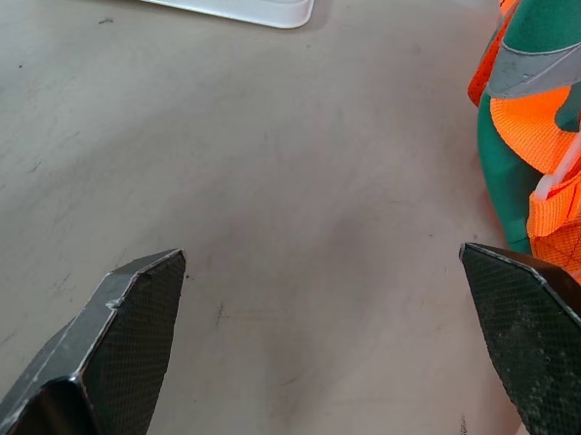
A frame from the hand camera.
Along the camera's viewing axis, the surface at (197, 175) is 17.4 centimetres out.
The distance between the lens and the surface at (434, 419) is 13.2 centimetres.
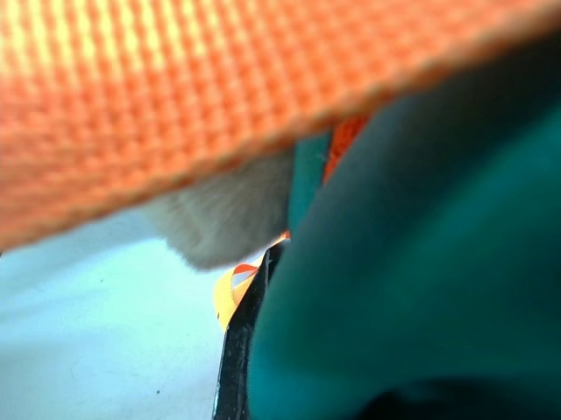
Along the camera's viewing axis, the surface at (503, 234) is 4.5 centimetres out.
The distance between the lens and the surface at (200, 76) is 4.5 centimetres.
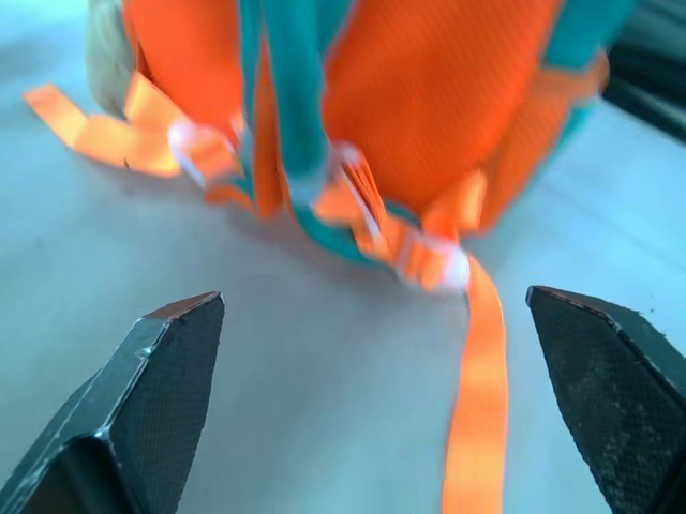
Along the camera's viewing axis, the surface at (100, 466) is 5.9 centimetres out.
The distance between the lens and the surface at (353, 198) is 16.8 centimetres.
